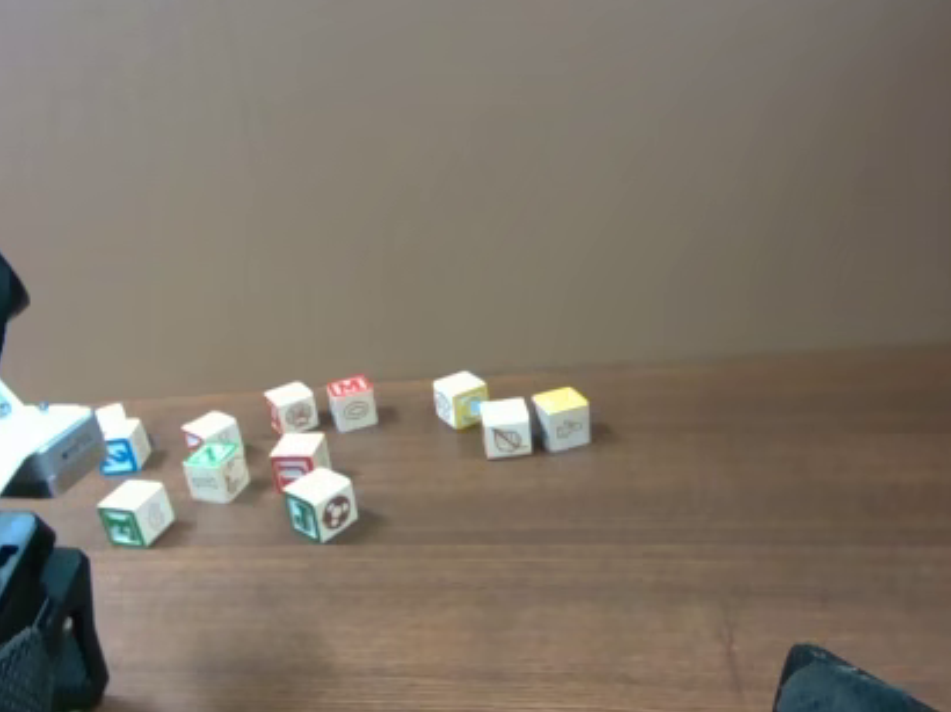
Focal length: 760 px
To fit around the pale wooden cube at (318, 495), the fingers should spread 0.042 metres.
